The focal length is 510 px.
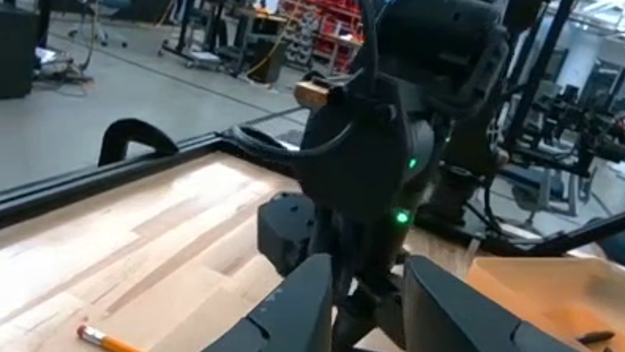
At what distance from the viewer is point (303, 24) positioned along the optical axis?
4.787m

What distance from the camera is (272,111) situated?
4114 millimetres

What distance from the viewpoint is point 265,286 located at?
0.474 meters

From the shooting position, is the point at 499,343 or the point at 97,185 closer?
the point at 499,343

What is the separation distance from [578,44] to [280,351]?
16.555 feet

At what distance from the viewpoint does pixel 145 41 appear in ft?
16.681

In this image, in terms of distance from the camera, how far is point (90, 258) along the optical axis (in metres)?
0.437

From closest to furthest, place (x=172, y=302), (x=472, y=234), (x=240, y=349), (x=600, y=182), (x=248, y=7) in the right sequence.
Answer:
(x=240, y=349)
(x=172, y=302)
(x=472, y=234)
(x=600, y=182)
(x=248, y=7)

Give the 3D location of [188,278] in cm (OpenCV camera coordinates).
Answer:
(-10.9, 9.0, 45.0)

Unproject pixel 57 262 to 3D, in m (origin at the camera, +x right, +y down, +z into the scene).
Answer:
(-0.206, 0.071, 0.417)

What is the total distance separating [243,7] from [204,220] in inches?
178.36

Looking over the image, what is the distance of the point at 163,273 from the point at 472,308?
40.3 centimetres

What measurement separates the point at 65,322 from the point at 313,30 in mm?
4639

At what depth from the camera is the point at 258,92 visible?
4.491 metres

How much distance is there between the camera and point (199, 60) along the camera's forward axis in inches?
191.54

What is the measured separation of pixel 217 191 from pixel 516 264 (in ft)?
1.207

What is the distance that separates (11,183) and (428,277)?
2453mm

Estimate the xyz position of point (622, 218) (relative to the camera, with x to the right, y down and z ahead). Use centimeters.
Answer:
(42.8, 5.9, 68.5)

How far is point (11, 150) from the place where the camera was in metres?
2.501

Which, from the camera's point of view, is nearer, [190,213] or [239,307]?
[239,307]

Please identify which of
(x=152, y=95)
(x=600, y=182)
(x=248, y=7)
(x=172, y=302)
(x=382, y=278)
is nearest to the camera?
(x=382, y=278)

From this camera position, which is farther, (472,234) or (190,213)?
(472,234)

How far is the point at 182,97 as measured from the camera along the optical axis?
4371mm
